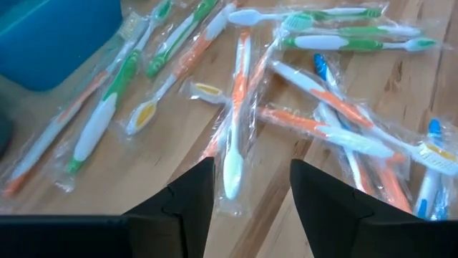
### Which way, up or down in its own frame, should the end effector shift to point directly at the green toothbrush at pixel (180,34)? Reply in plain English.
To aim directly at the green toothbrush at pixel (180,34), the end effector must shift, in its own frame, up.

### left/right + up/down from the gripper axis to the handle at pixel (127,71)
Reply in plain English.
Aligning the claw with the handle at pixel (127,71) in the tool frame takes 10.3 centimeters to the left and 3.5 centimeters up.

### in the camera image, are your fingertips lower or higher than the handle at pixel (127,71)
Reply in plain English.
In the camera image, the fingertips appear lower than the handle at pixel (127,71).

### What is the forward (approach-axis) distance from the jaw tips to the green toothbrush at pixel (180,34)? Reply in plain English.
Along the tool axis, the green toothbrush at pixel (180,34) sits beyond the tool tip by 14.9 centimeters.

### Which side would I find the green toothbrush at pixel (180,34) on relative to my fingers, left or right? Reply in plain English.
Relative to the gripper, the green toothbrush at pixel (180,34) is on the left.

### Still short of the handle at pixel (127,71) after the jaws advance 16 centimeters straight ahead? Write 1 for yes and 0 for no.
0

